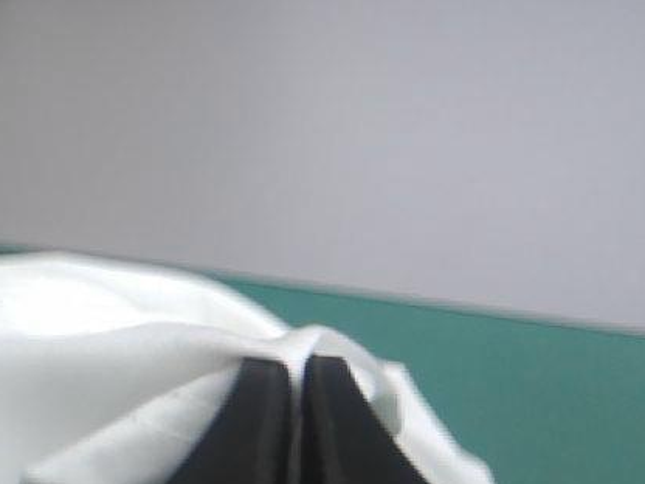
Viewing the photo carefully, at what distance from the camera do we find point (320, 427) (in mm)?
97

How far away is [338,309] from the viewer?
541mm

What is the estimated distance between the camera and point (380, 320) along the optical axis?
0.54m

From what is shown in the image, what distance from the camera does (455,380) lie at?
0.51m

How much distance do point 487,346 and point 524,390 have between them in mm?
37

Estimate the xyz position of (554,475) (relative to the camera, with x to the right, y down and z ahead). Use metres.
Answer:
(0.139, 0.141, 0.480)

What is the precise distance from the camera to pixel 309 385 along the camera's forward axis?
110 mm

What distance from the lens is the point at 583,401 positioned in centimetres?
51.1

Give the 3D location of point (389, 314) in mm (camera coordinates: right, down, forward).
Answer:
(47, 50, 542)

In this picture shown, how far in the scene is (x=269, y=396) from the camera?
0.10 m

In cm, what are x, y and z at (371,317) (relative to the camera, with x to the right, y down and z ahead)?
(3.4, 5.2, 53.9)

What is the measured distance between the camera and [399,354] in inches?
20.59

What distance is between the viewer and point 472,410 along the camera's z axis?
0.50 m
